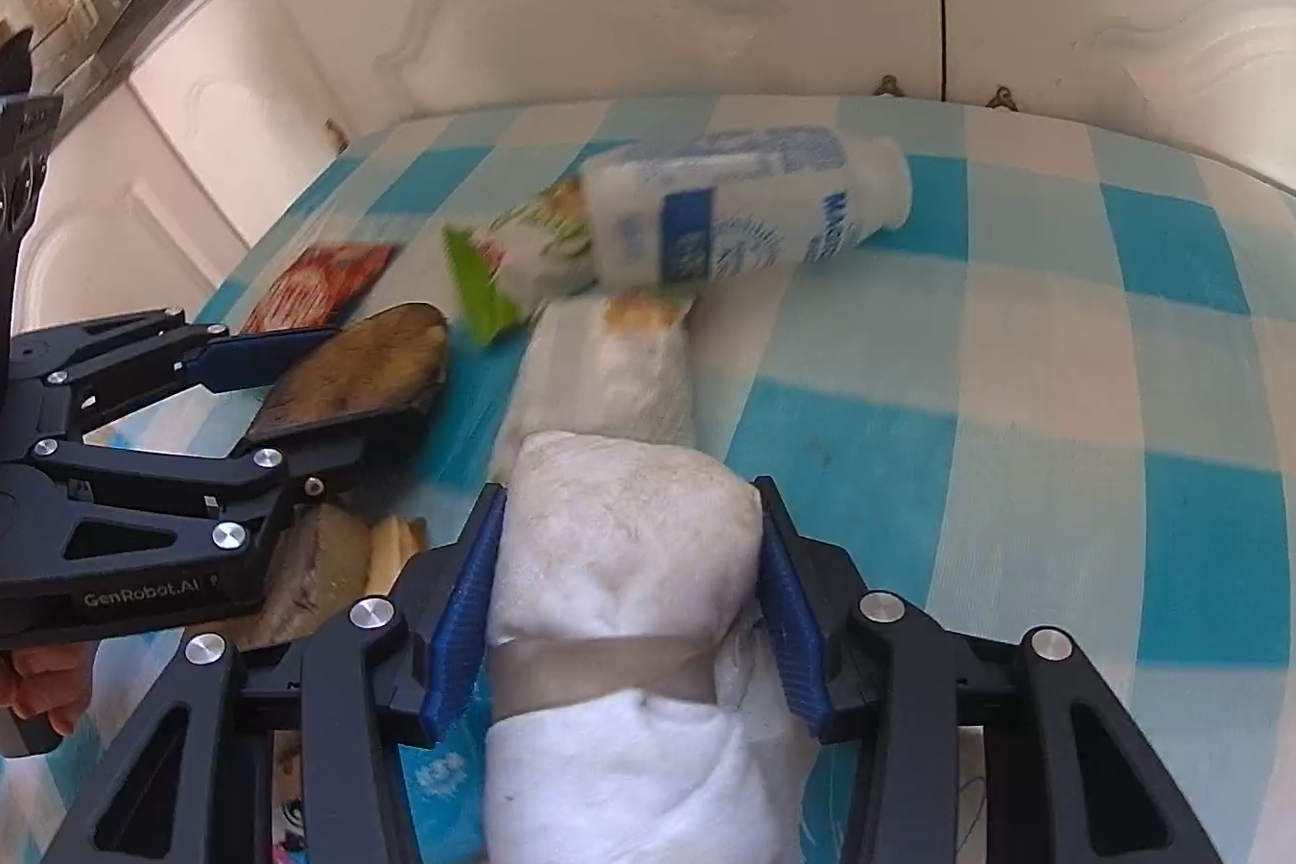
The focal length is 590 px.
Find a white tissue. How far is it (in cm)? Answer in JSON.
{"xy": [628, 816], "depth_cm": 6.0}
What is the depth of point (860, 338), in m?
0.156
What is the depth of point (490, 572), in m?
0.095
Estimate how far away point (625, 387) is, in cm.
13.9
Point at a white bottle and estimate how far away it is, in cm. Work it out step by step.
Location: (724, 201)
Opposite edges: (739, 130), (759, 267)
Size in pixels = √((759 - 739)² + (267 - 130)²) = 138 px
Actual size ≈ 3.8 cm
Depth = focal length · actual size / size in pixels = 590 · 3.8 / 138 = 16.2 cm
